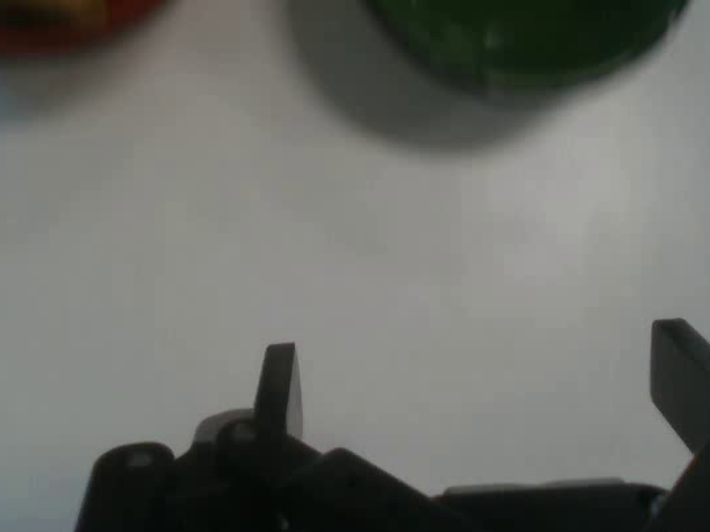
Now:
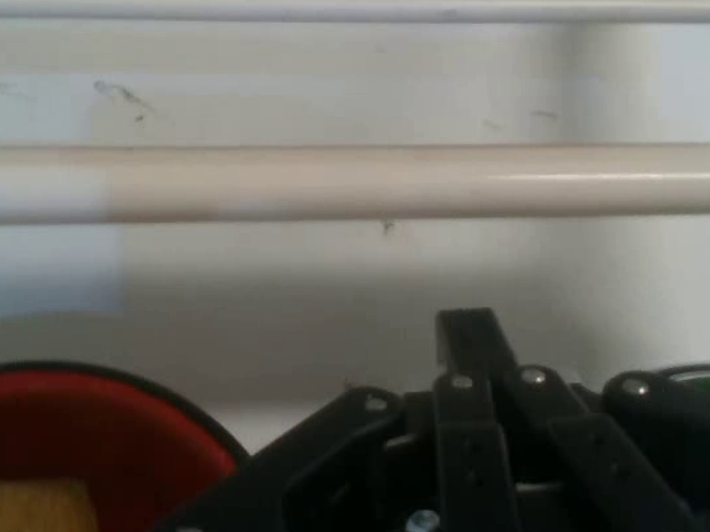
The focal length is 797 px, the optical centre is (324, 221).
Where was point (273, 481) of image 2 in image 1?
on the gripper
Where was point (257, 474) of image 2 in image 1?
on the gripper
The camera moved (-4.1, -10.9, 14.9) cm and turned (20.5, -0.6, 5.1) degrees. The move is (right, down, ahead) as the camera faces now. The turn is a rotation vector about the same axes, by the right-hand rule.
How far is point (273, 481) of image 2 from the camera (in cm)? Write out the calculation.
In image 1: it moves with the camera, so can't triangulate
Estimated depth ≈ 11.1 cm
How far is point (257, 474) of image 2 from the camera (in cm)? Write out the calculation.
In image 1: it moves with the camera, so can't triangulate
Estimated depth ≈ 11.3 cm
